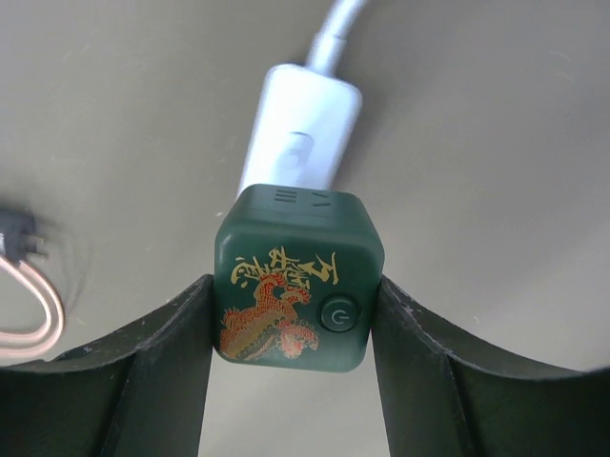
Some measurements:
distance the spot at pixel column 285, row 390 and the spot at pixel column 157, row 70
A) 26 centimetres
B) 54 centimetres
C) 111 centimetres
A)
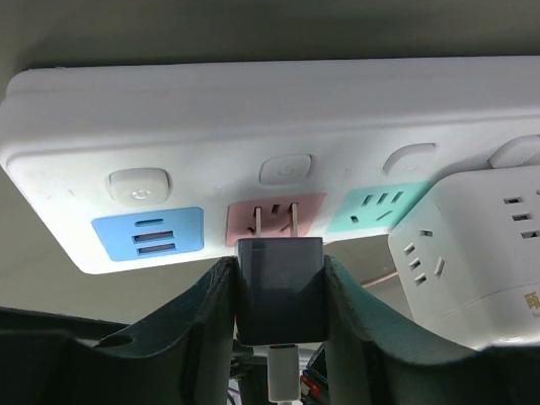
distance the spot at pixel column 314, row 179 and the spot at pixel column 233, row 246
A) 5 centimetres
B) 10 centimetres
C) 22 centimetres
A)
